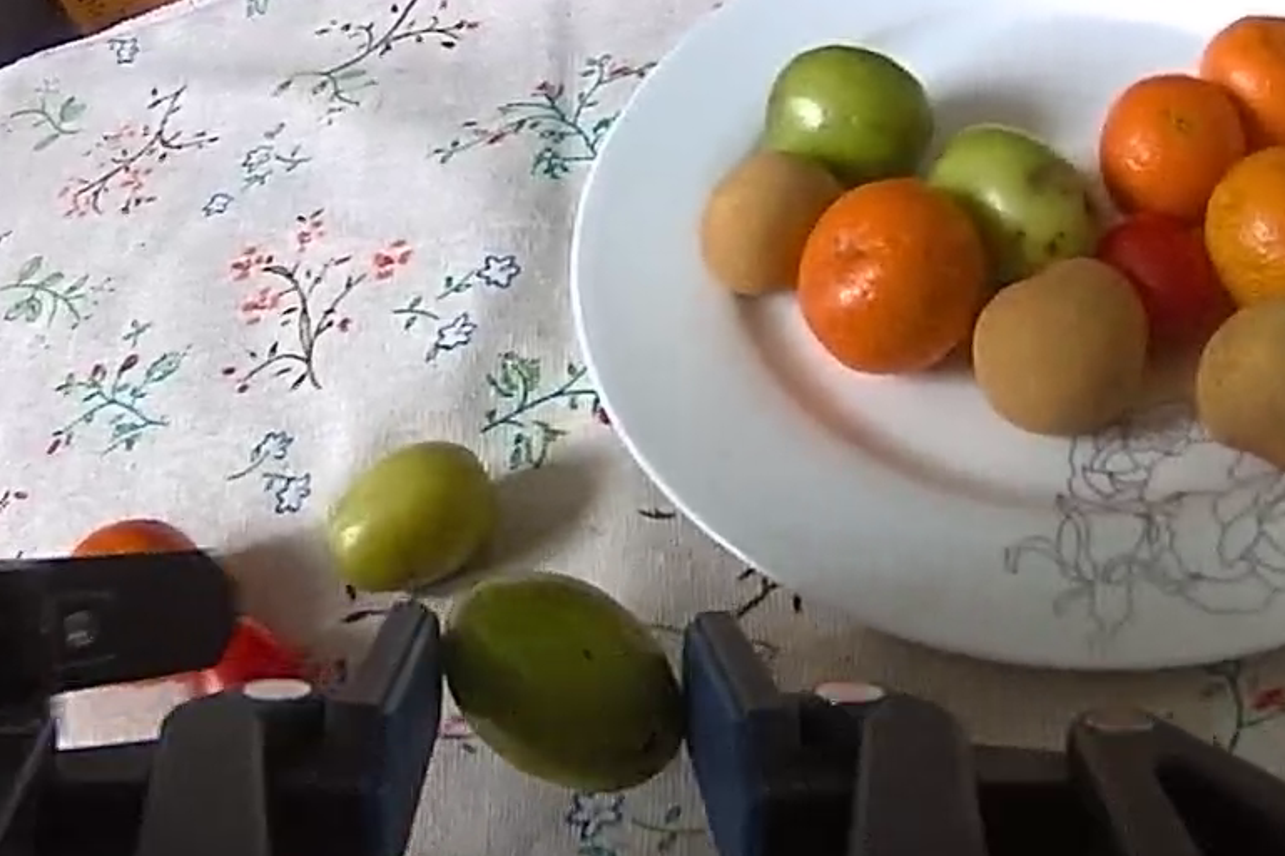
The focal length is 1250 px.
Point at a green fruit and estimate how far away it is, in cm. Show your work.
Location: (567, 687)
Endpoints: (469, 598), (660, 770)
Span in pixels = √((660 - 469)² + (770 - 598)²) = 257 px
Physical span ≈ 2.9 cm
Depth = focal length · physical span / span in pixels = 1250 · 2.9 / 257 = 14.1 cm
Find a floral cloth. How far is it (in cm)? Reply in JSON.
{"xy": [241, 243], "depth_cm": 31.5}
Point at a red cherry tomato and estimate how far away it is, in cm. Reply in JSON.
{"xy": [1160, 258], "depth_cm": 19.6}
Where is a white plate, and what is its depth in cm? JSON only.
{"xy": [891, 500], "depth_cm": 19.5}
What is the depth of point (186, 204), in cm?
33.6
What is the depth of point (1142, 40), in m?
0.255
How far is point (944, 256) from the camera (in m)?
0.200
